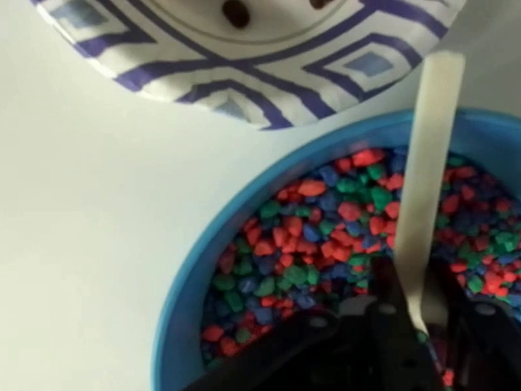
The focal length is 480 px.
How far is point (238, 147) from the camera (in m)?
0.193
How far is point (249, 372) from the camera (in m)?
0.101
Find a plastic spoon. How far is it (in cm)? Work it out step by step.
Pixel: (430, 152)
Opposite edges: (403, 187), (440, 192)
Size in the image = sqrt((440 - 403)**2 + (192 - 187)**2) = 37 px
Physical size ~ 1.2 cm
Distance = focal length * physical size / size in the image = 480 * 1.2 / 37 = 15.6 cm
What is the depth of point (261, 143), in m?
0.194
